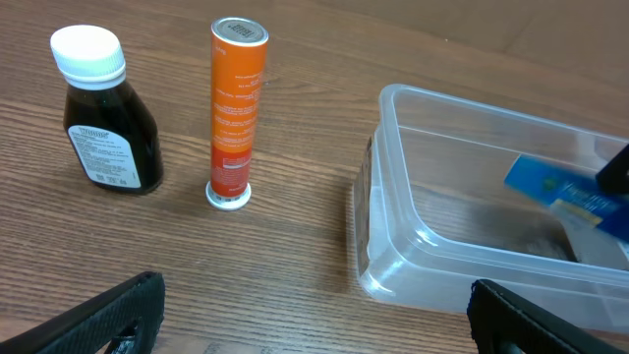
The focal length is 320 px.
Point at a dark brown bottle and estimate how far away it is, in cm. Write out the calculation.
Pixel: (110, 127)
Endpoints: (65, 28), (140, 193)
Apparent size = sqrt((140 - 65)^2 + (193 - 28)^2) = 181 px
Real size ≈ 11.0 cm
Depth = focal length * real size / apparent size = 320 * 11.0 / 181 = 19.4 cm
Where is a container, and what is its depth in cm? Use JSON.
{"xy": [433, 172], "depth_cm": 28.9}
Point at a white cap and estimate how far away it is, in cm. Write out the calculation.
Pixel: (88, 54)
Endpoints: (80, 25), (97, 90)
Apparent size = sqrt((97 - 80)^2 + (90 - 25)^2) = 67 px
Real size ≈ 3.5 cm
Depth = focal length * real size / apparent size = 320 * 3.5 / 67 = 16.7 cm
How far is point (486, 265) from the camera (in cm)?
16.1
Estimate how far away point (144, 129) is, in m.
0.198
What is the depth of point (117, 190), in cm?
22.7
